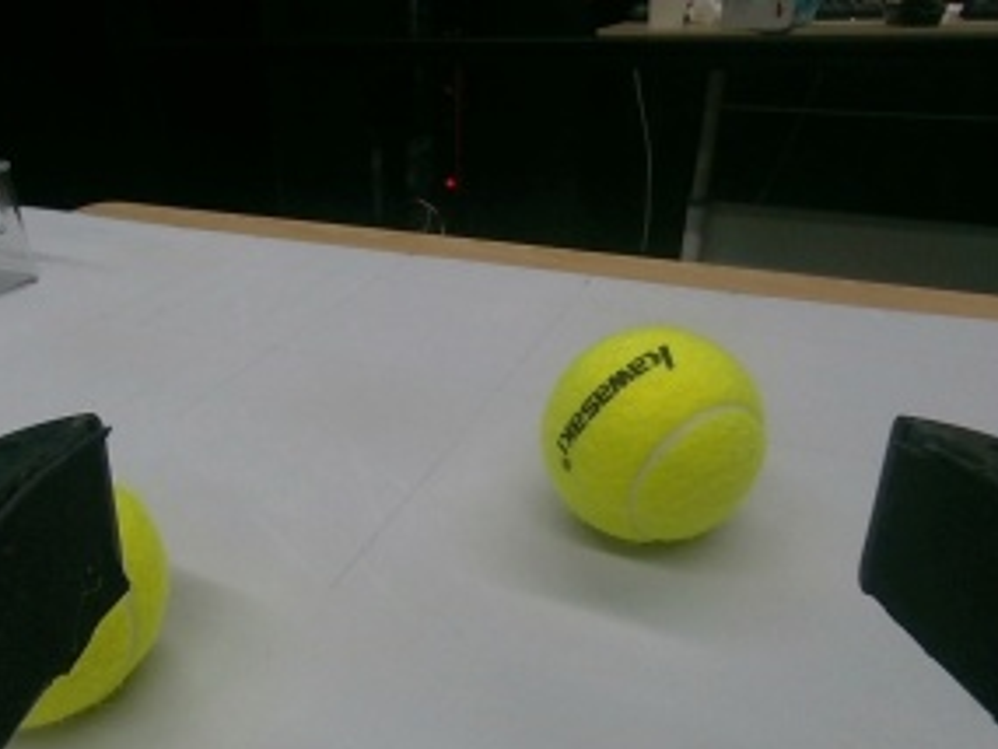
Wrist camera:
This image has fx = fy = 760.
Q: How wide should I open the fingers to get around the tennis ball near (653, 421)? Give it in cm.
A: 6.2 centimetres
